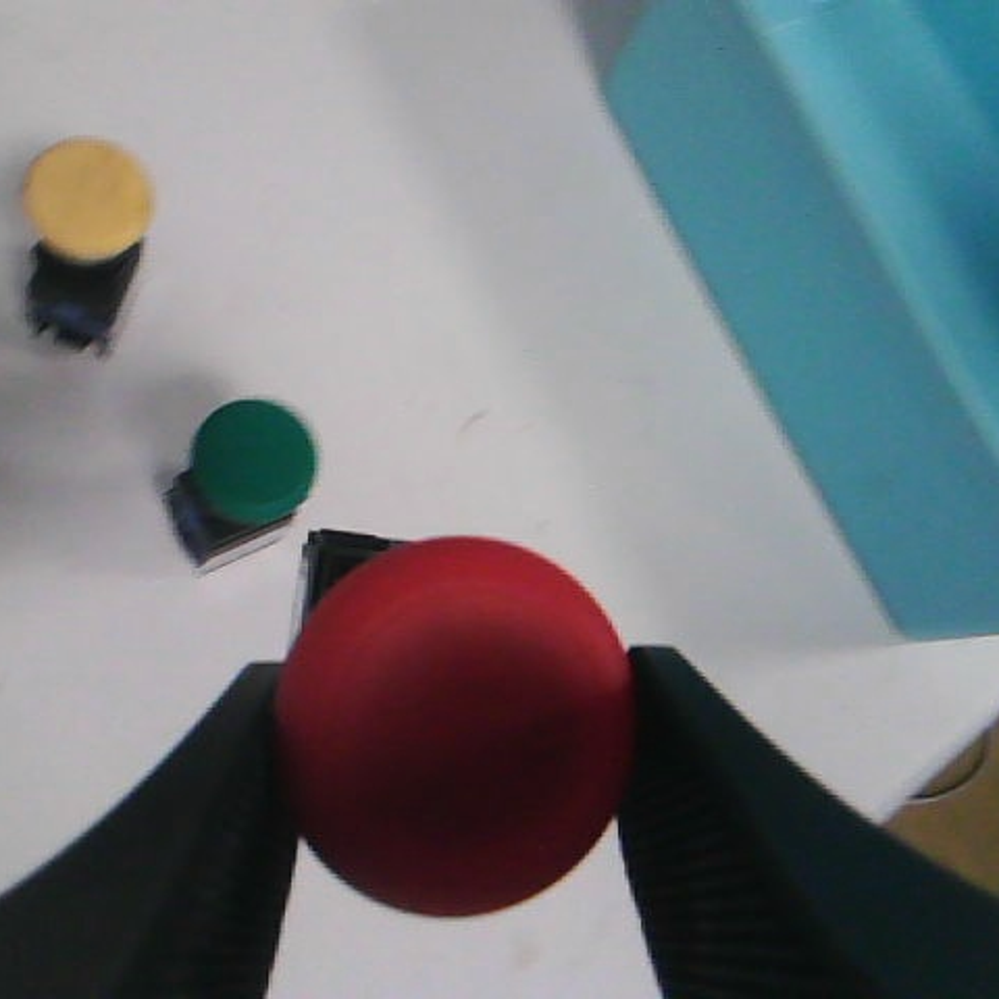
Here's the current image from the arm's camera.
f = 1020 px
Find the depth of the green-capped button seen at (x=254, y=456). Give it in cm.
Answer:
32.0 cm or so.
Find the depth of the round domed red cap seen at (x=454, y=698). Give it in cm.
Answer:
9.9 cm or so.
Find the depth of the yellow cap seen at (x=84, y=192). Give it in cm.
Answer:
32.4 cm or so.
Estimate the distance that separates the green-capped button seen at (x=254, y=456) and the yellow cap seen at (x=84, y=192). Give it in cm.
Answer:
They're about 9.9 cm apart.
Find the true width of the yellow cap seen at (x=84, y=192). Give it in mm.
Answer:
About 38 mm, judging by the image.
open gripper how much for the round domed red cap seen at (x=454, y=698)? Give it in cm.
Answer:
I'd put it at 3.5 cm.
